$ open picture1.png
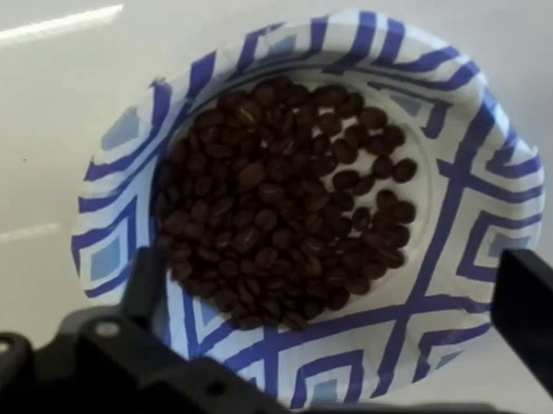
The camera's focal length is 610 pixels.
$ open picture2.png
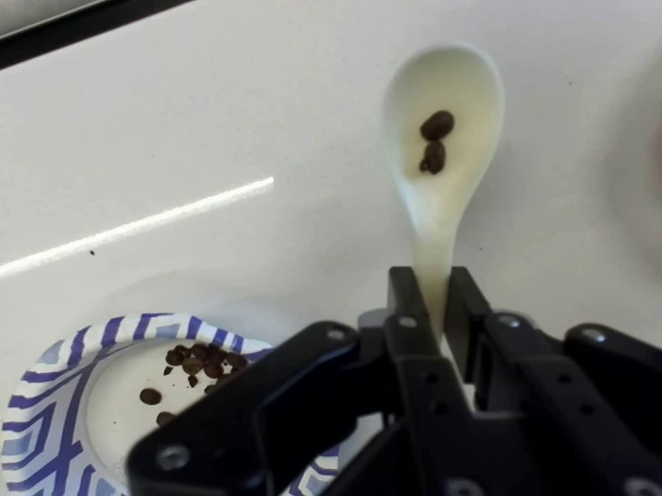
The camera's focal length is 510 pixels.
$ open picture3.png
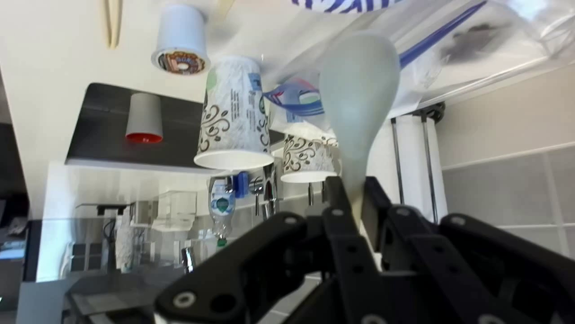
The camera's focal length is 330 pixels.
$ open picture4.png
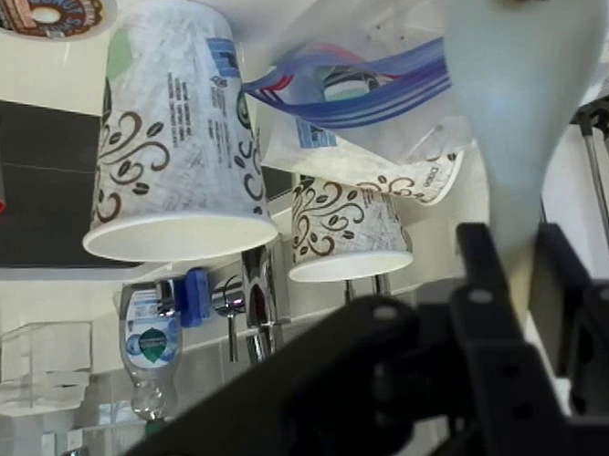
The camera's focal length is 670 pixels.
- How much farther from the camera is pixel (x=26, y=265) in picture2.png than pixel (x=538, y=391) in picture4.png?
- 14.5cm.
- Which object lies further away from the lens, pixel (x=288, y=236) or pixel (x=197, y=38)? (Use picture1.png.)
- Pixel (x=288, y=236).
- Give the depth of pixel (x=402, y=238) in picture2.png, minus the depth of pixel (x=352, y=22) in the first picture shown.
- 7.0cm.
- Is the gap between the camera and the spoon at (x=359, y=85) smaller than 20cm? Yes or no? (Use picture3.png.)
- Yes.
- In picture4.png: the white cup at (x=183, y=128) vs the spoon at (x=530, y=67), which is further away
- The white cup.
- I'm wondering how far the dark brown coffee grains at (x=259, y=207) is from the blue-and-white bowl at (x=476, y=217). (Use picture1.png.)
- About 7.5cm.
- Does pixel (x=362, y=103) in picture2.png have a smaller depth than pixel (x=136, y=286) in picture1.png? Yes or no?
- No.
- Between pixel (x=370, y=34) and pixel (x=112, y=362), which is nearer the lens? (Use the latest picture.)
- Pixel (x=370, y=34).
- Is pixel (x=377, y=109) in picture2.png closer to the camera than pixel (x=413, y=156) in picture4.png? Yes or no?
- Yes.
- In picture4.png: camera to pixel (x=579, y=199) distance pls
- About 41.4cm.
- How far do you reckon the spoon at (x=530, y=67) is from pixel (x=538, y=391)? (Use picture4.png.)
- About 8.1cm.
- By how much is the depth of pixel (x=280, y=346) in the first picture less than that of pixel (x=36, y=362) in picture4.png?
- 116.4cm.
